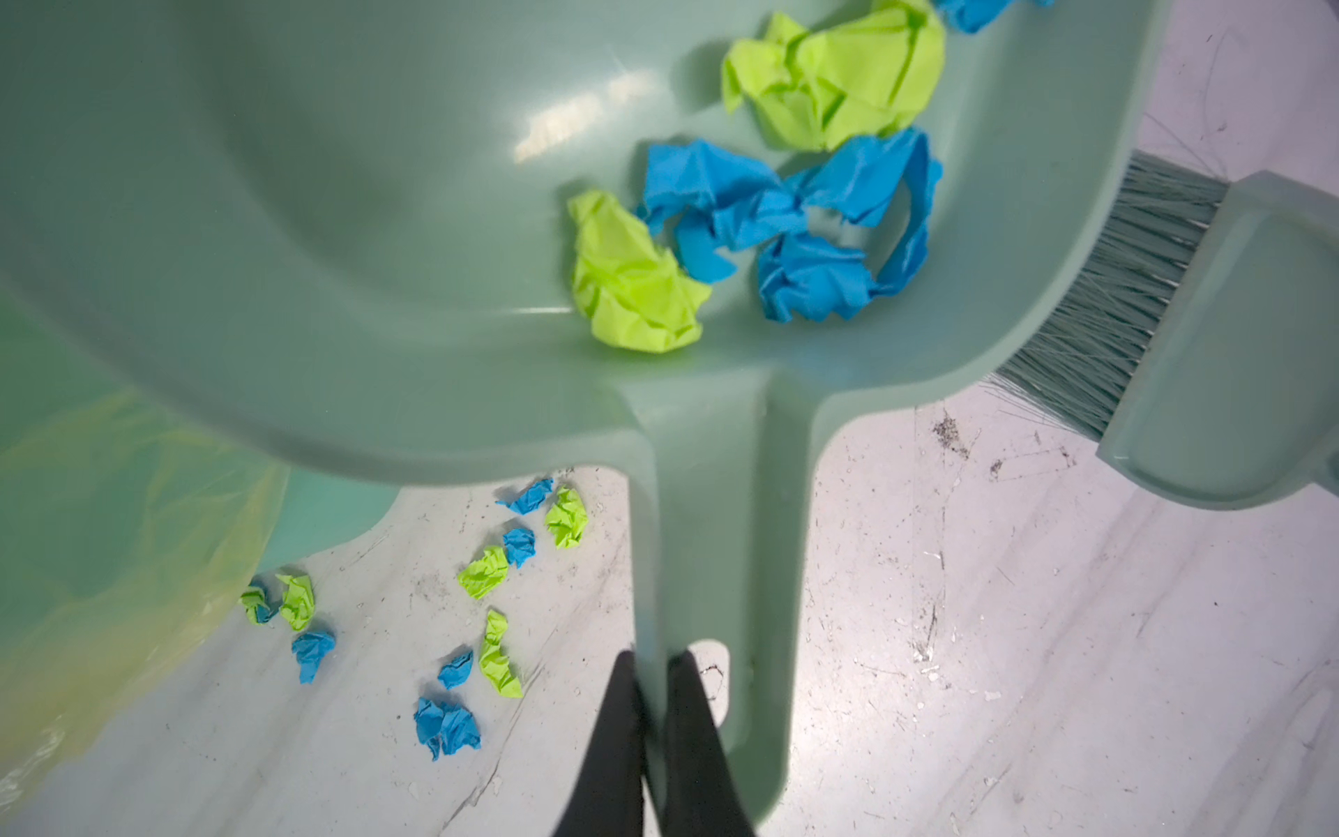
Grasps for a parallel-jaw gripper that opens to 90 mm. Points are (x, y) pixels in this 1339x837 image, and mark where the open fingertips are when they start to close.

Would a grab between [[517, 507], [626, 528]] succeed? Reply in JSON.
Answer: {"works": false, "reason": "blocked"}

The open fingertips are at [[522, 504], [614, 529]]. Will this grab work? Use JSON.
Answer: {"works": false, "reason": "blocked"}

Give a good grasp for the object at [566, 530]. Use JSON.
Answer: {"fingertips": [[560, 585], [581, 451]]}

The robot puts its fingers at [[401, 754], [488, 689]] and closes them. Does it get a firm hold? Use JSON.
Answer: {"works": true}

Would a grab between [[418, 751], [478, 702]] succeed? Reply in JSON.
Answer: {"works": true}

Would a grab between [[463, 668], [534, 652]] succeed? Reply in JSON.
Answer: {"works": false, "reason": "blocked"}

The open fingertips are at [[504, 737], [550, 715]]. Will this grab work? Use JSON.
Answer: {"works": false, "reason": "misses"}

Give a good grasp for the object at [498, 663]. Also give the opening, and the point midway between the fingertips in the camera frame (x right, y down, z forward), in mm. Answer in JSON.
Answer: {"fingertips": [[482, 684], [523, 643]], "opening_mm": 37, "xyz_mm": [-101, 153, 308]}

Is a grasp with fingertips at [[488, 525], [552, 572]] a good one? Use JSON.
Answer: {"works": true}

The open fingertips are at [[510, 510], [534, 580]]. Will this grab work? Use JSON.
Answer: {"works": false, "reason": "blocked"}

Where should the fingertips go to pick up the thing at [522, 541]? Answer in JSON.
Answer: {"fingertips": [[497, 526], [544, 566]]}

